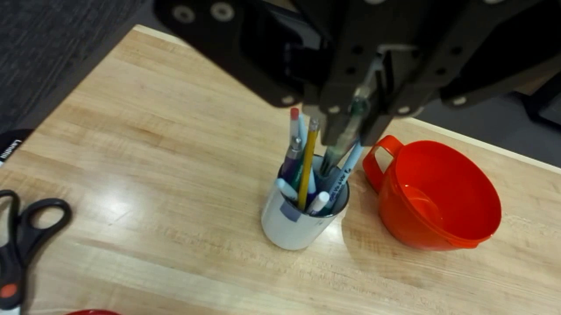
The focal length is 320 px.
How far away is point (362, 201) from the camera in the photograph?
0.428m

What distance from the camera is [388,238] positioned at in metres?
0.405

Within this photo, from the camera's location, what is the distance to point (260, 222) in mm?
380

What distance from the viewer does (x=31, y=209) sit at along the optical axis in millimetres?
312

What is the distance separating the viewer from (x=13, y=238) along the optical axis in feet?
0.947

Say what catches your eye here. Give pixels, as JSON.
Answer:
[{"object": "white cup", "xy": [291, 229]}, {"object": "yellow pencil", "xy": [309, 164]}, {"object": "handle", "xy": [371, 169]}]
